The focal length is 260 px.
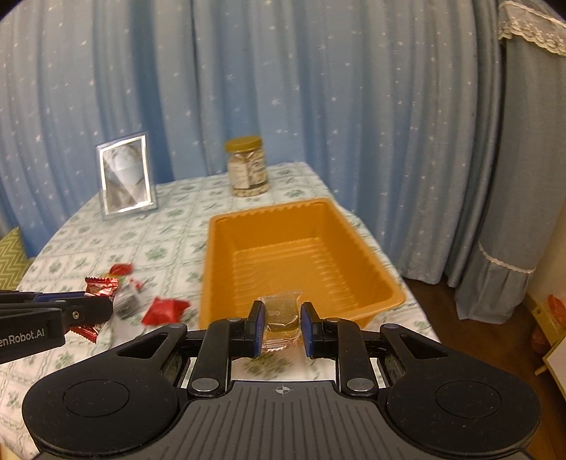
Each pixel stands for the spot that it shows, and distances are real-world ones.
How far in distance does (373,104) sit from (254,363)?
35.41 inches

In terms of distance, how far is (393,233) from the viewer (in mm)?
1211

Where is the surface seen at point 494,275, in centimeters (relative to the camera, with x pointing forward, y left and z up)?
(93.4, -98.2, -14.3)

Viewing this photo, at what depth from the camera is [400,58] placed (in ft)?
2.349

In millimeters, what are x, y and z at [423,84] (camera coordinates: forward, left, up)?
(798, -558, 633)

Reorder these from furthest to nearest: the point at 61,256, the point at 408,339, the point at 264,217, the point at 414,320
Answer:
the point at 61,256, the point at 264,217, the point at 414,320, the point at 408,339

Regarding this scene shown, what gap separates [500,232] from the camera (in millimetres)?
853

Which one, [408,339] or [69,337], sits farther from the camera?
[69,337]

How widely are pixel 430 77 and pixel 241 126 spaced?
80.6 cm

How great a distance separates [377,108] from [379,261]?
0.737m

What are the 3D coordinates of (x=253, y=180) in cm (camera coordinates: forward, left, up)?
(63.5, 7.1, 15.7)

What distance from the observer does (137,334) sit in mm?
316

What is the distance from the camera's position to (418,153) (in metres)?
0.995

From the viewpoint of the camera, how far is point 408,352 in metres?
0.068

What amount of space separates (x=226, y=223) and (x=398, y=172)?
32.35 inches

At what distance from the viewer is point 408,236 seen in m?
1.257

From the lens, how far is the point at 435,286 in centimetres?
133.5

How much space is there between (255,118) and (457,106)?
33.54 inches

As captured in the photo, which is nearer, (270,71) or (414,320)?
(414,320)

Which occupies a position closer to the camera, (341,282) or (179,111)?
(341,282)

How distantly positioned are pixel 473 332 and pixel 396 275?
1.115 m

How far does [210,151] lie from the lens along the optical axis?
83.5 centimetres

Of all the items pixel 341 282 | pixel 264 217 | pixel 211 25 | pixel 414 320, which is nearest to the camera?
pixel 414 320
